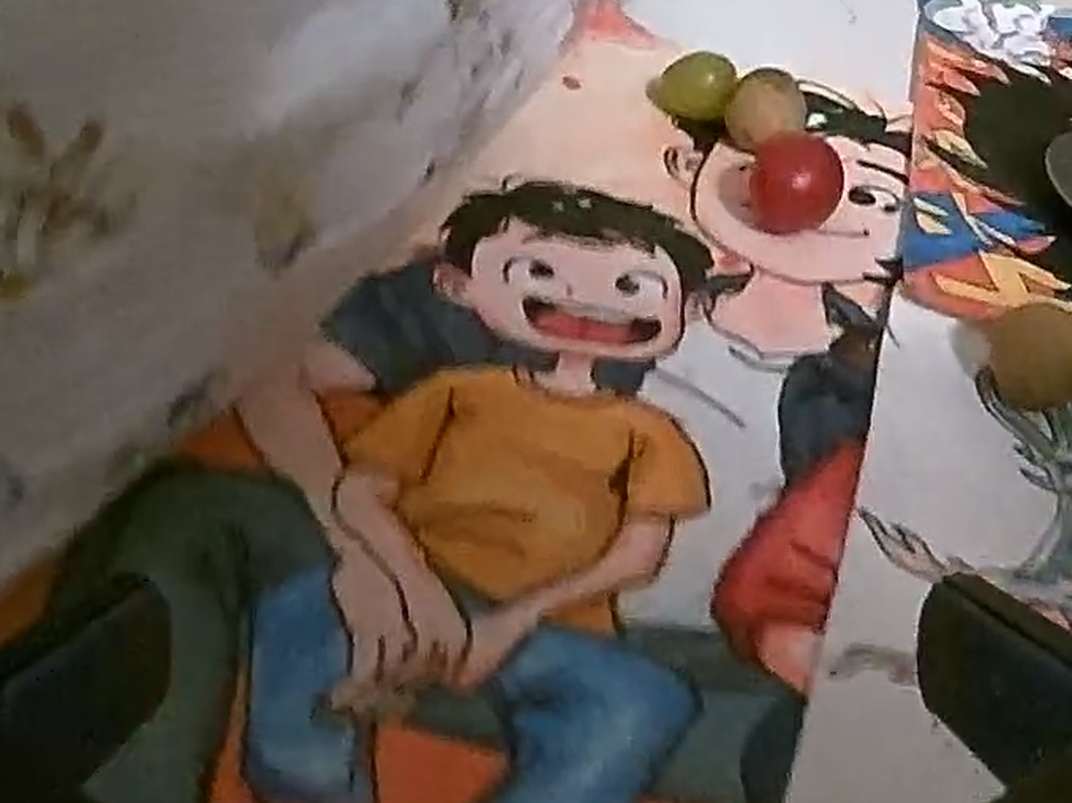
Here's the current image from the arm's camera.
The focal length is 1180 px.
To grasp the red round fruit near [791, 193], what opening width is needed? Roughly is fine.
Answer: 0.03 meters
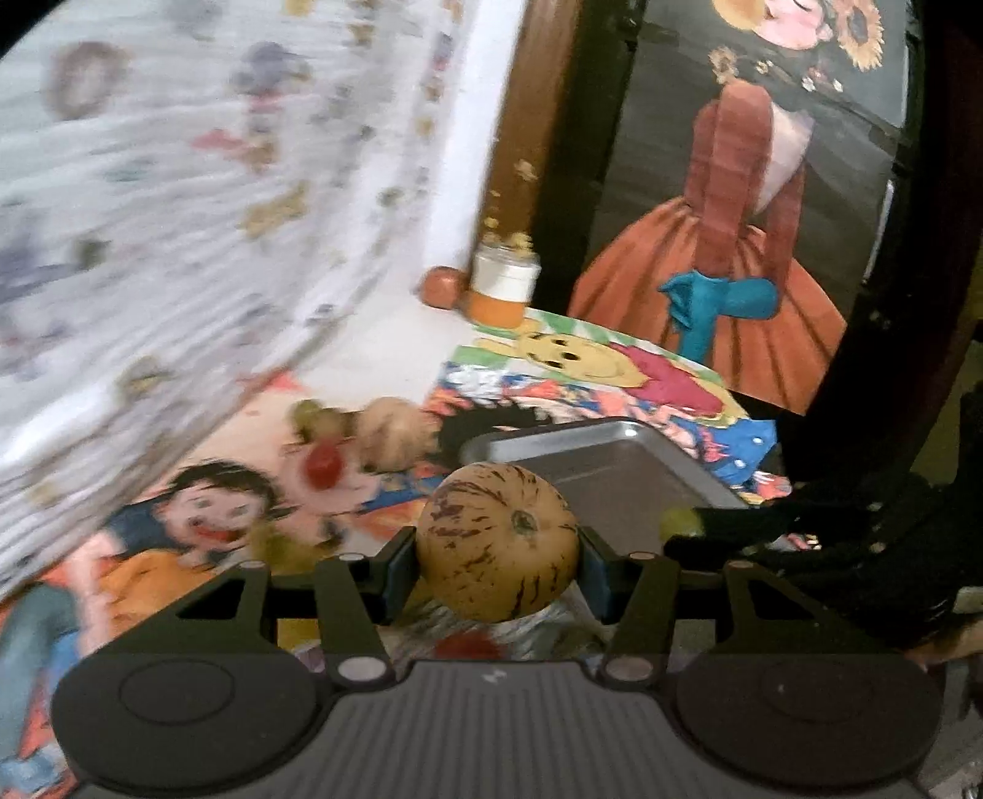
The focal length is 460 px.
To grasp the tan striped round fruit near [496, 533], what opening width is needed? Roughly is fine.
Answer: 0.05 meters
